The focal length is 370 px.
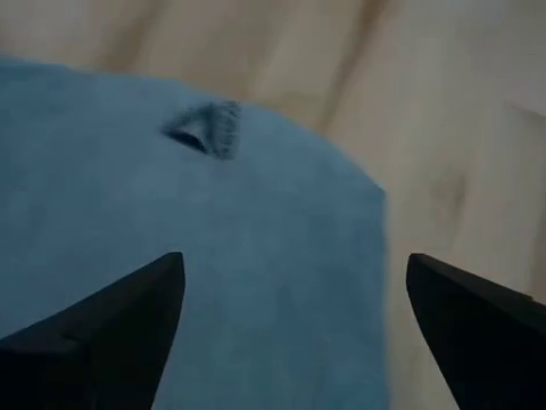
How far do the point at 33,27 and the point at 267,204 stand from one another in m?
0.201

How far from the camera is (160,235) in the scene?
16.1 cm

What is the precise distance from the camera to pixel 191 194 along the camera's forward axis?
164 mm

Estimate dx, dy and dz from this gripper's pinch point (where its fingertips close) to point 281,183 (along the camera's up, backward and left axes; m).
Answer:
(0.030, -0.052, 0.005)

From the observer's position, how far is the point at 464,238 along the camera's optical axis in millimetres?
200

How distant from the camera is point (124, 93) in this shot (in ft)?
0.643

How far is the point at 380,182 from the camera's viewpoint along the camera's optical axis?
209 mm

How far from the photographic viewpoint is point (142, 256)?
0.522 feet

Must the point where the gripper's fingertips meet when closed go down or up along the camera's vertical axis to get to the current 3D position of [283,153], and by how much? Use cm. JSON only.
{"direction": "up", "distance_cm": 4.4}

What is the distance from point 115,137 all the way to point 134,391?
5.48 inches

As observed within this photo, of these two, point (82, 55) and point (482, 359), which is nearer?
point (482, 359)

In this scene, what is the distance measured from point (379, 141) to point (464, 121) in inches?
2.30

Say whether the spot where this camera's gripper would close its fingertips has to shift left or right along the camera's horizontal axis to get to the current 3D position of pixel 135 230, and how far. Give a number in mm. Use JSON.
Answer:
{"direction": "left", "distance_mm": 70}

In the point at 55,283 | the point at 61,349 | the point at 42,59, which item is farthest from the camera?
the point at 42,59

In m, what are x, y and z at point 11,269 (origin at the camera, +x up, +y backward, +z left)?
(-0.030, -0.165, 0.120)

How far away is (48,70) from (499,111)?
0.916 feet

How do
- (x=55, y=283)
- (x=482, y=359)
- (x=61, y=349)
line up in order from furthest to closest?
(x=55, y=283) → (x=482, y=359) → (x=61, y=349)

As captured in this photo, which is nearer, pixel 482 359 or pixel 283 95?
pixel 482 359

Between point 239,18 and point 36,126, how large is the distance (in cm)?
14.2

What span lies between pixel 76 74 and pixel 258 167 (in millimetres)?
134

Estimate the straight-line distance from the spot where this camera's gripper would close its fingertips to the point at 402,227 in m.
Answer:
0.109

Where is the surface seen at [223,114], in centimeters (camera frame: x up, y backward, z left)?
(4.3, -17.5, 2.3)

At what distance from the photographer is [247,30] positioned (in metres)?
0.243

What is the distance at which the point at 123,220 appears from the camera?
166 millimetres

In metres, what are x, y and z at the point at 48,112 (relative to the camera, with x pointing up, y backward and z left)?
(0.051, -0.199, 0.123)

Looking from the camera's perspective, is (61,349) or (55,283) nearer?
(61,349)

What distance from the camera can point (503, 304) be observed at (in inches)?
2.89
